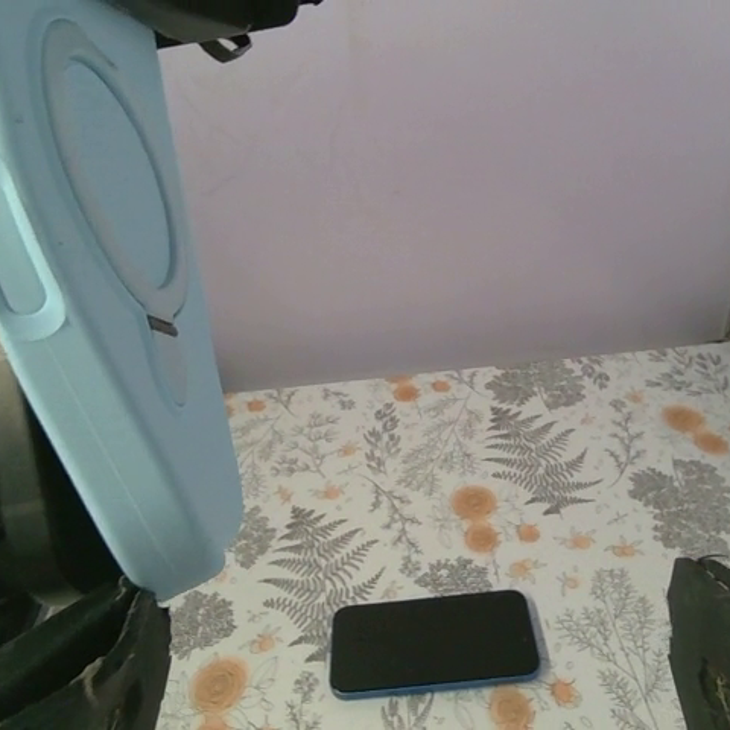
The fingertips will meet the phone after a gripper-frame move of 2.2 cm to the right, 30.4 cm down and 26.7 cm forward.
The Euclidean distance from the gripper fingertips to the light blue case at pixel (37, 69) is 9.8 cm.
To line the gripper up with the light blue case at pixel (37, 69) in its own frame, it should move 5.9 cm to the left and 7.1 cm up.
